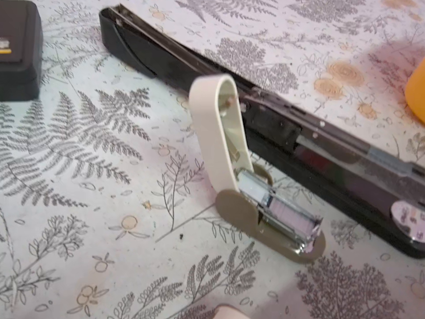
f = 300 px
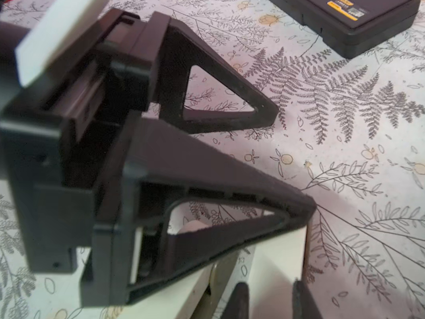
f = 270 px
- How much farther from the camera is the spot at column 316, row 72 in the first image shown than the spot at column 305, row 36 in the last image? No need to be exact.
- 59 mm
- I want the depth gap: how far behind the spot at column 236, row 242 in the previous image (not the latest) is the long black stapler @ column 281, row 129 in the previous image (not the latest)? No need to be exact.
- approx. 35 mm
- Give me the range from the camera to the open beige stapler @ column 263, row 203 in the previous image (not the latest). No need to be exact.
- approx. 166 mm
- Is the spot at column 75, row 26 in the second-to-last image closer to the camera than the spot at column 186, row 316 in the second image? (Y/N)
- N
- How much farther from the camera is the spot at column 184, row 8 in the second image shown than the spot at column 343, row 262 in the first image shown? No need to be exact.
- 154 mm
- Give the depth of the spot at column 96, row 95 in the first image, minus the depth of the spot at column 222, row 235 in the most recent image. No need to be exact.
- 108 mm
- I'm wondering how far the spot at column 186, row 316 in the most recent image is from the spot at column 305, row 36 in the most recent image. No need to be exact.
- approx. 244 mm
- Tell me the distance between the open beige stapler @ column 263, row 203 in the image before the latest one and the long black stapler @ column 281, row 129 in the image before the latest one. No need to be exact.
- approx. 59 mm
